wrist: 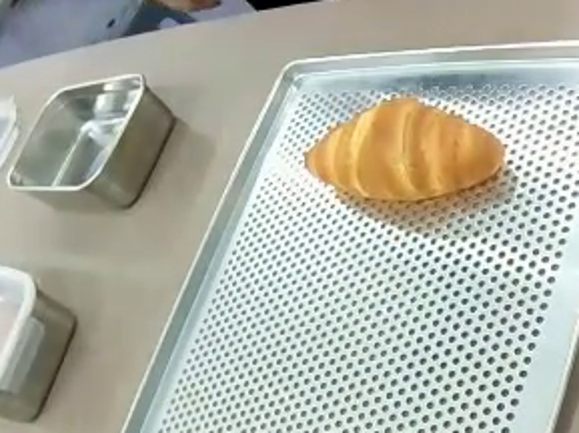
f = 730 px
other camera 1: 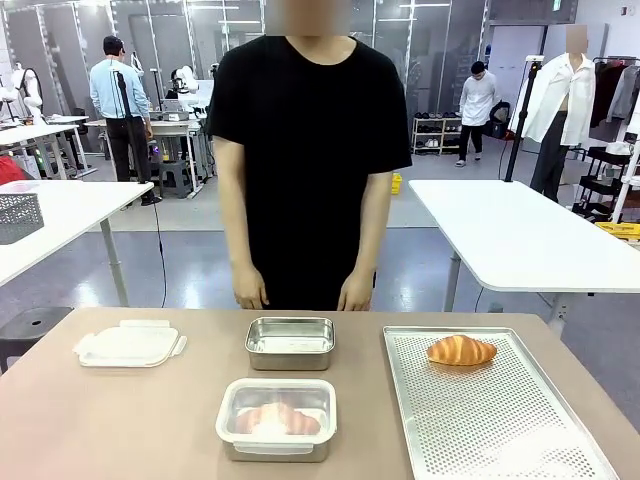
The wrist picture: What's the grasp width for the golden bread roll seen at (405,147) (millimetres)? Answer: 69 millimetres
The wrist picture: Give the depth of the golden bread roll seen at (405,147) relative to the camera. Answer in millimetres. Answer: 441 millimetres
